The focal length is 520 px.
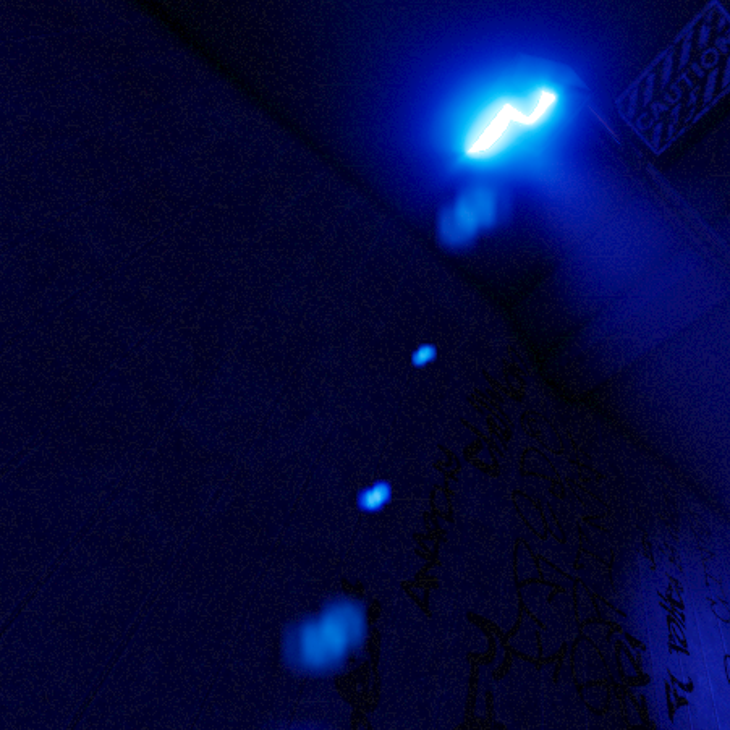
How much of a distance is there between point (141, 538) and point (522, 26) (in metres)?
4.53

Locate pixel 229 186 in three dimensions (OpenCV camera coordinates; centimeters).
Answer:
(-99, -130, 413)

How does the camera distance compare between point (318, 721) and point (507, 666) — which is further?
point (507, 666)

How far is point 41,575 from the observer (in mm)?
1973

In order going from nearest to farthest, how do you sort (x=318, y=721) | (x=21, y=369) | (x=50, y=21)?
(x=318, y=721) → (x=21, y=369) → (x=50, y=21)

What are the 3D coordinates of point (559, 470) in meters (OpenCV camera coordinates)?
(1.73, 0.94, 4.38)

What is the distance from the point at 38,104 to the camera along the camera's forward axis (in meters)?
3.52

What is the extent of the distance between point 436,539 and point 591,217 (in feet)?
11.4

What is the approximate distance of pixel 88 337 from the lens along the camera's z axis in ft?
8.87

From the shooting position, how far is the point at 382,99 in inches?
192

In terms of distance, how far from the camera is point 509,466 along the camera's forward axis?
13.1 feet

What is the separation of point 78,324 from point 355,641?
2.09 m

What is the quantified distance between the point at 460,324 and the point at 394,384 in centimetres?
139

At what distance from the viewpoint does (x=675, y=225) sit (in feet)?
11.7

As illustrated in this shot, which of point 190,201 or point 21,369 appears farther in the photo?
point 190,201

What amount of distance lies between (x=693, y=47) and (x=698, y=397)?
3104 mm

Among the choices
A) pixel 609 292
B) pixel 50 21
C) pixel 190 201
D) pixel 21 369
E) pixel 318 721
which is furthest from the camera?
pixel 609 292

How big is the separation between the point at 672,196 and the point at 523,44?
1857mm

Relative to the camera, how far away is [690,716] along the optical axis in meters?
3.42

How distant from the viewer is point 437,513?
10.7ft

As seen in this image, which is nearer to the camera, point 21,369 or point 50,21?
point 21,369

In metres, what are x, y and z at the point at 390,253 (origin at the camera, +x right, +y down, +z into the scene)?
(0.27, -1.01, 4.94)

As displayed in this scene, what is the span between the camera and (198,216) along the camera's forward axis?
3.73m
